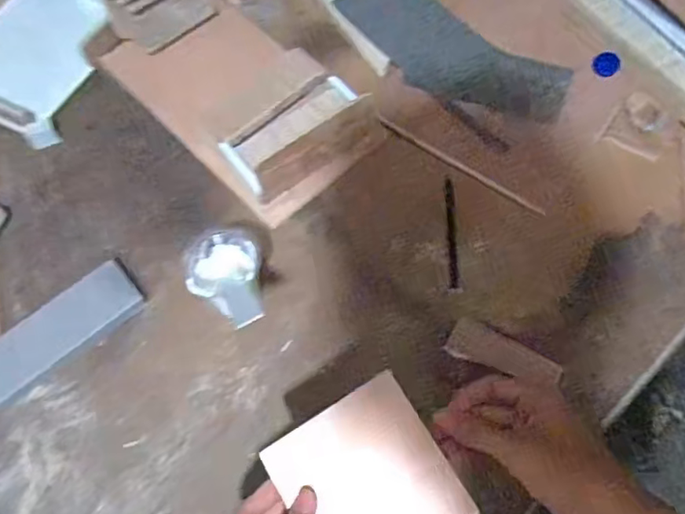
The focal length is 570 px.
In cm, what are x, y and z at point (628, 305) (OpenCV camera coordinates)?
(29.9, 5.1, 59.8)

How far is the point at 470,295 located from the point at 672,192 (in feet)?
0.869

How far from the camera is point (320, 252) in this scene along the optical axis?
2.042ft

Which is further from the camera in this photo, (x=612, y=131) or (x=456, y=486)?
(x=612, y=131)

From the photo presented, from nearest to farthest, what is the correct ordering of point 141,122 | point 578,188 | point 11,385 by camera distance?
point 11,385, point 578,188, point 141,122

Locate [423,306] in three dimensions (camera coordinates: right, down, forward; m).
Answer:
(0.086, 0.052, 0.601)

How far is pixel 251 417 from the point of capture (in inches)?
21.83

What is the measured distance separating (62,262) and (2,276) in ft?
0.211

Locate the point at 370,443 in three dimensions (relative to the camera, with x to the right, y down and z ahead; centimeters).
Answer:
(2.0, 13.4, 41.0)

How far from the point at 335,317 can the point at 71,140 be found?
41.5 centimetres

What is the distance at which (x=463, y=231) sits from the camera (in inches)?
24.79

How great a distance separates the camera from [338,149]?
646 millimetres

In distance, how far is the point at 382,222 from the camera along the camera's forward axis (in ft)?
2.092

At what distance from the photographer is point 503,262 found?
611 mm

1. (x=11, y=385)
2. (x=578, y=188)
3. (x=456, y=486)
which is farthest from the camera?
(x=578, y=188)

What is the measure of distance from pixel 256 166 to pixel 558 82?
38.2cm

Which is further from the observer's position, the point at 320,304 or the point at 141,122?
the point at 141,122

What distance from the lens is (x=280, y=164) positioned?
61.7 centimetres

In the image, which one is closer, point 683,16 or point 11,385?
point 11,385

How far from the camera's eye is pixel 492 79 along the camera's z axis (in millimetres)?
700

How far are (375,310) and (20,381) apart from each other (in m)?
0.363

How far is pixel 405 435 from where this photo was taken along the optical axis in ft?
1.339

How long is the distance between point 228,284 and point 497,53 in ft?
1.473
